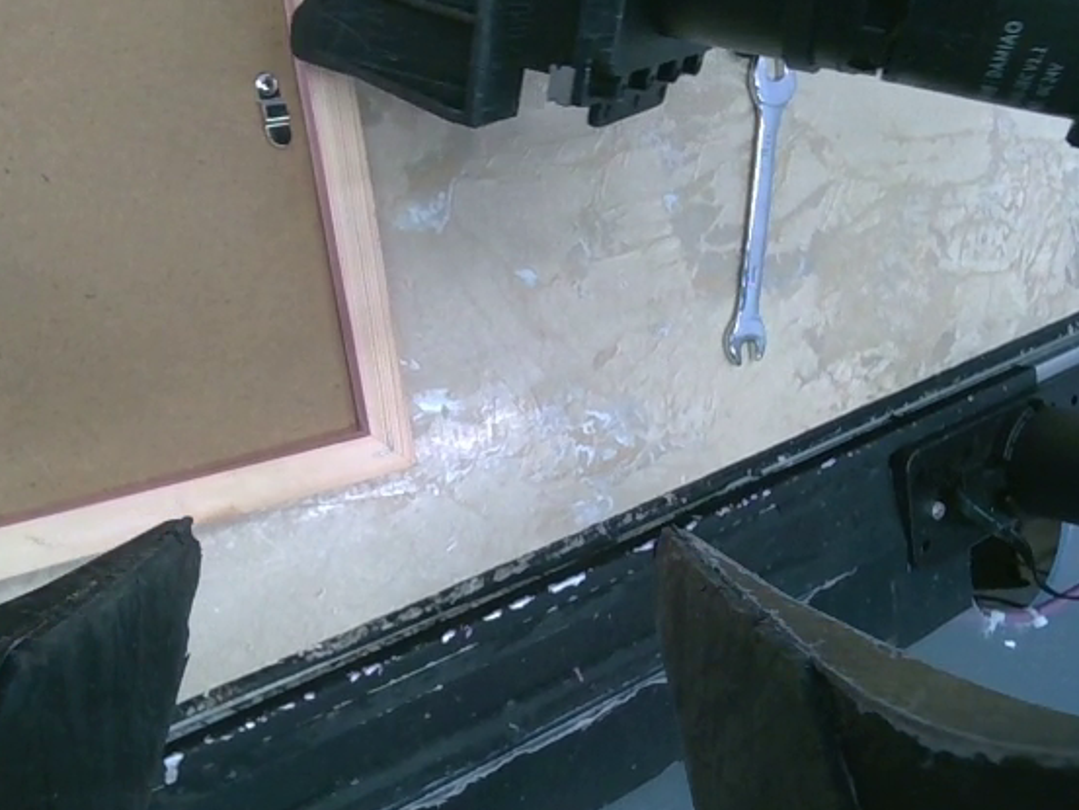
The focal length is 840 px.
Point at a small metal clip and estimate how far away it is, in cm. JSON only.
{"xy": [278, 116], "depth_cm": 26.7}
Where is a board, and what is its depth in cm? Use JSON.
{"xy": [12, 340], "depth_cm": 24.0}
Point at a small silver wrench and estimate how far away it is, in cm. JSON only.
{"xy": [754, 334], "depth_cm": 37.7}
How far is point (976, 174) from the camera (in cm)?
43.8
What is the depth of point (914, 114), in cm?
40.9
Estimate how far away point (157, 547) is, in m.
0.127
